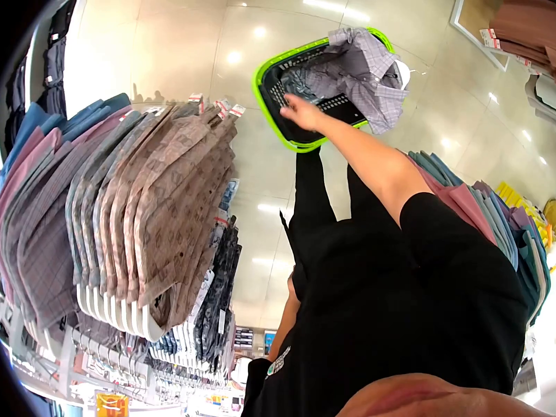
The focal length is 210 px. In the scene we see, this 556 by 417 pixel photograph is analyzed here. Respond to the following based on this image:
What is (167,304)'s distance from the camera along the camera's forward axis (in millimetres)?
404

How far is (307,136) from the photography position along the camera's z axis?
2.435 feet

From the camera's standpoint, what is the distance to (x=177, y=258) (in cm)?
42.1

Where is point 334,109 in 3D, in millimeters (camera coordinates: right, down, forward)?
(251, -469, 903)

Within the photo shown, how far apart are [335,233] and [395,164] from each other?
0.324 meters

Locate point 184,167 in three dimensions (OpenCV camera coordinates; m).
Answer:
(-0.167, -0.072, 0.348)

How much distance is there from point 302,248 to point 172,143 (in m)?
0.464

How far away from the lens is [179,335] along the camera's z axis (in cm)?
60.6

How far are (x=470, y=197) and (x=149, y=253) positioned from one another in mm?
797

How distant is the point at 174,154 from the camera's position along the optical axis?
318mm

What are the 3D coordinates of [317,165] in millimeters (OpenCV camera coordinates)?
(186, -206, 997)

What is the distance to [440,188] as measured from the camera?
0.553m

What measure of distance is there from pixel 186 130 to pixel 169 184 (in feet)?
0.396

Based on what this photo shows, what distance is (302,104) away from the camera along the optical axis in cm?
52.1

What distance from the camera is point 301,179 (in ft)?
2.956

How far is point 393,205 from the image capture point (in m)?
0.325
